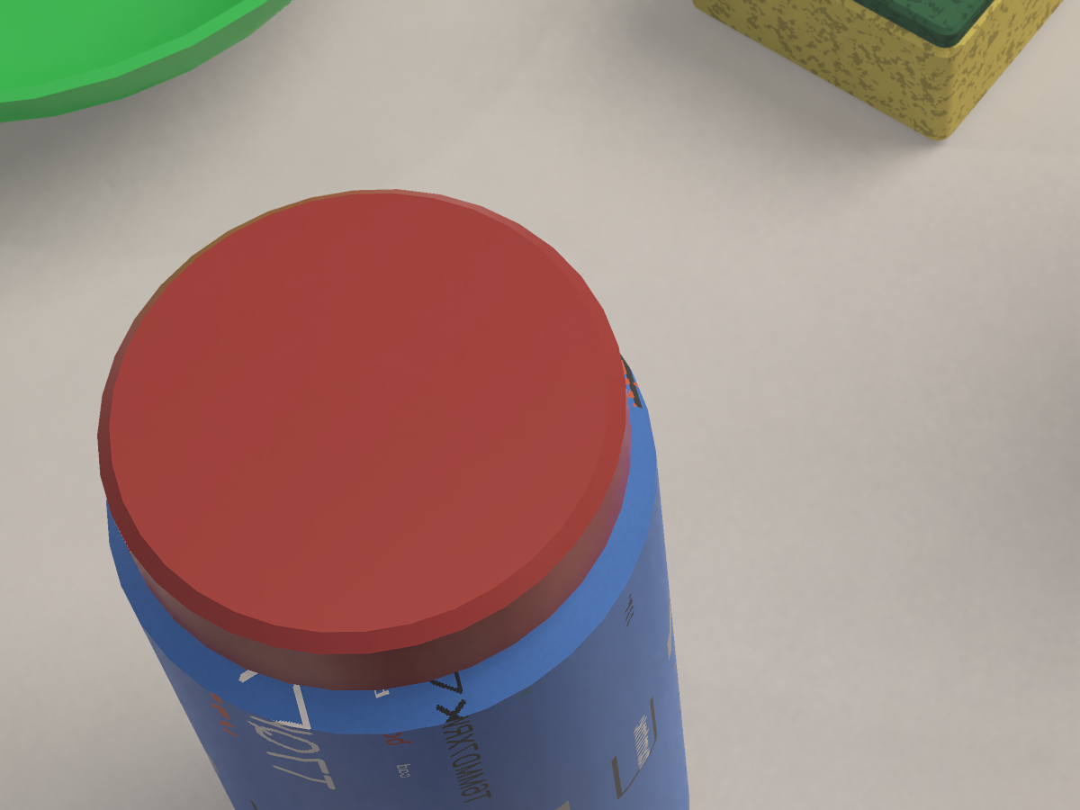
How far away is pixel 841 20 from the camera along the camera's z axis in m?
0.517

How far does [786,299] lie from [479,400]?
0.627 ft

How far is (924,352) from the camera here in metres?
0.507

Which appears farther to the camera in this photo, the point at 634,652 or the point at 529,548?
the point at 634,652

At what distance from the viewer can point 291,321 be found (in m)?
0.342

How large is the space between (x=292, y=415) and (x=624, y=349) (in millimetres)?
185

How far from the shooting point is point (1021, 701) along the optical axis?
1.545 feet

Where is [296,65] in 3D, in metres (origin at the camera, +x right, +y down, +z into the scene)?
(-0.051, -0.071, 0.554)

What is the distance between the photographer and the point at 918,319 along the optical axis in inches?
20.13

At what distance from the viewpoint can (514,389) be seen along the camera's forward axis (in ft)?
1.098

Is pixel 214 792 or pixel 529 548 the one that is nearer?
pixel 529 548

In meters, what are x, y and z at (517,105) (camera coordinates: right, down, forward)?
(-0.005, -0.061, 0.544)

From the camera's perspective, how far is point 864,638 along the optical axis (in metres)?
0.479

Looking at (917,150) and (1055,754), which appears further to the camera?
(917,150)

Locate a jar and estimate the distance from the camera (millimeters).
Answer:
(396, 517), 327 millimeters

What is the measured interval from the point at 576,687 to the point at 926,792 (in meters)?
0.136

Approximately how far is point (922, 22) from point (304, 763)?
220mm

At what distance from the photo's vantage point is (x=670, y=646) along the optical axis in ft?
1.276
